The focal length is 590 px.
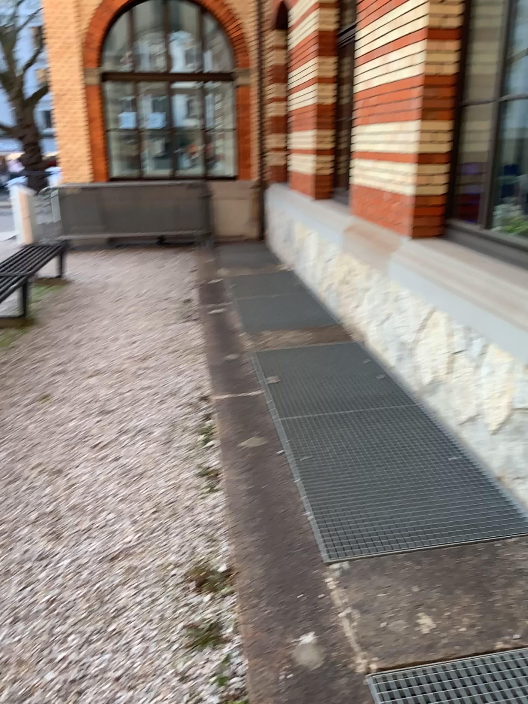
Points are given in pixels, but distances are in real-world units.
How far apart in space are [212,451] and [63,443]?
874mm

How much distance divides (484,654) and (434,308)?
2.35 m

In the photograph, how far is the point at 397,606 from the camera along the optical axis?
213 centimetres

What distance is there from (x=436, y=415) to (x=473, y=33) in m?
2.50

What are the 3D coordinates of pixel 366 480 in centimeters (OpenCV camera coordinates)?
(51, 63, 294)

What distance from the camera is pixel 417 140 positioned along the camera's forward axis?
4.25 metres

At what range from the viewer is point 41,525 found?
2.69 metres

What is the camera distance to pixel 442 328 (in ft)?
12.4

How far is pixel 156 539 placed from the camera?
8.52 feet

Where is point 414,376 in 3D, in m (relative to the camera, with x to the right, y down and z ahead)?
(1.03, 0.17, 4.08)

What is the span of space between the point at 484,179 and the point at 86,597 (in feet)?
11.1

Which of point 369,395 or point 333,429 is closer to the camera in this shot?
point 333,429

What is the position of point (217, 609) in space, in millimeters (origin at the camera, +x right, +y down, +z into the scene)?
(-169, 946, 2197)

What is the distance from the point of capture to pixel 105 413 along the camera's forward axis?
3.82m

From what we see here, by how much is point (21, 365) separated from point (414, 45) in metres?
3.78

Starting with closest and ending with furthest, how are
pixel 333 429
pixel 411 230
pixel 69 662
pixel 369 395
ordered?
pixel 69 662, pixel 333 429, pixel 369 395, pixel 411 230

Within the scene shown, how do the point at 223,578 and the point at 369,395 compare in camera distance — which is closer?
the point at 223,578

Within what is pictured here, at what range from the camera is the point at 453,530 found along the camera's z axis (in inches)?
99.8

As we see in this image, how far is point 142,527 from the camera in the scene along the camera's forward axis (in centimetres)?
267

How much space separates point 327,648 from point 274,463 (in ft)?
4.04

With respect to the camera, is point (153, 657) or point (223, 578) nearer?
point (153, 657)

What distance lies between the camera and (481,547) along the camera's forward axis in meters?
2.42

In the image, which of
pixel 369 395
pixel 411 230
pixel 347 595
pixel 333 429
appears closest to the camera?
pixel 347 595
